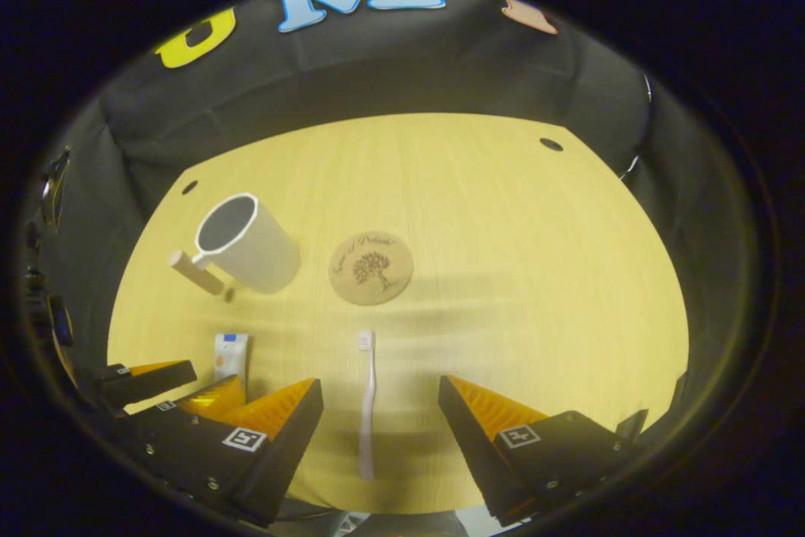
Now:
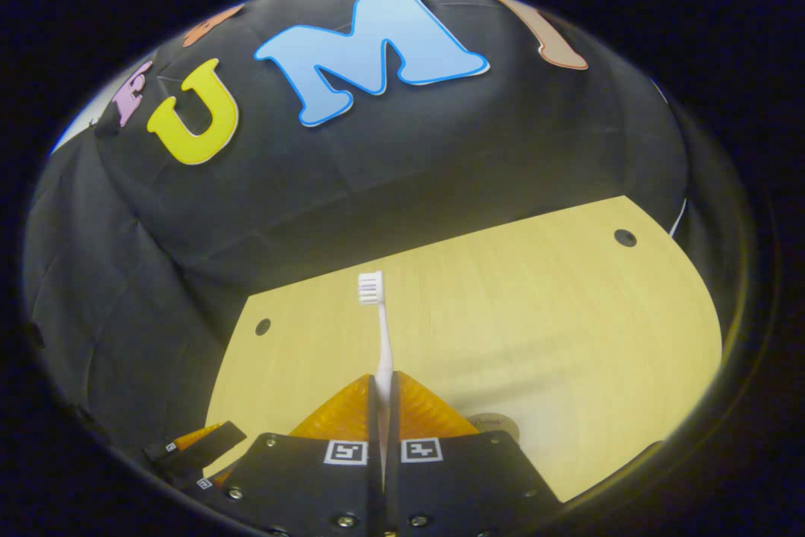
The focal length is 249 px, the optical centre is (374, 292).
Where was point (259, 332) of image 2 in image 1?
[184, 192]
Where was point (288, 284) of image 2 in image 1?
[224, 159]
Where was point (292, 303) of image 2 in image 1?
[223, 168]
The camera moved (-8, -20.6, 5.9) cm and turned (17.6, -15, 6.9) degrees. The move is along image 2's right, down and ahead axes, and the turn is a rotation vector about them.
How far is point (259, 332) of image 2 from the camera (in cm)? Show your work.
Same point in image 1: (184, 192)
Lens distortion: too large to triangulate
Estimated depth: about 65.0 cm
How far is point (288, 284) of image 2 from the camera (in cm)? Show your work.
Same point in image 1: (224, 159)
Lens distortion: too large to triangulate
Estimated depth: about 80.4 cm
